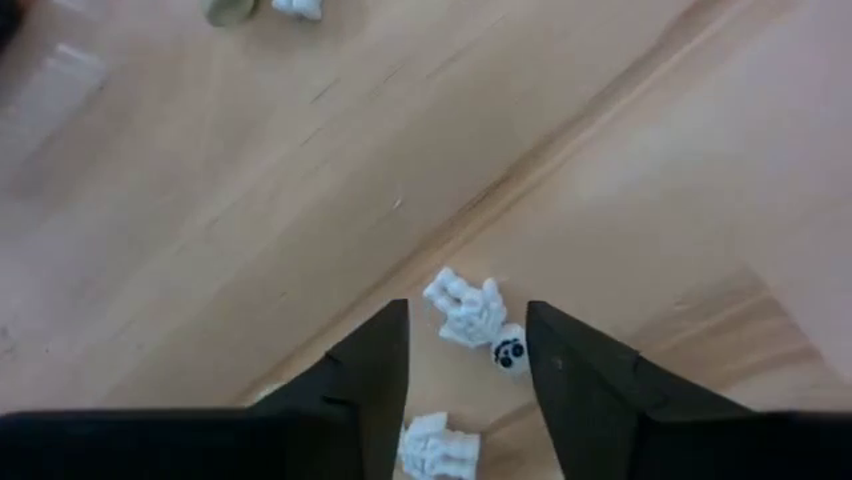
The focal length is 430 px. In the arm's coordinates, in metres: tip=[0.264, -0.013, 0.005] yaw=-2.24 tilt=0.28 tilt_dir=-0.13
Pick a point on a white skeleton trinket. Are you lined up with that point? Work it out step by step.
White skeleton trinket: at (469, 310)
Where the gripper would land: (473, 303)
Gap right in the picture: about -0.002 m
Gap up in the picture: about -0.001 m
Picture right, in the arm's axes = (cos(yaw), sin(yaw)) = (cos(-2.24), sin(-2.24)) = (-0.620, -0.784)
Picture up, in the arm's axes = (-sin(yaw), cos(yaw)) = (0.784, -0.620)
Move = gap right * picture right + gap up * picture up = -0.002 * (-0.620, -0.784) + (-0.001) * (0.784, -0.620) = (0.000, 0.002) m
Goal = tip + move = (0.264, -0.013) + (0.000, 0.002) = (0.264, -0.011) m
Length of the move = sqrt(0.000^2 + 0.002^2) = 0.002 m
Lined up (within 0.02 m)? 0.002 < 0.02, so yes
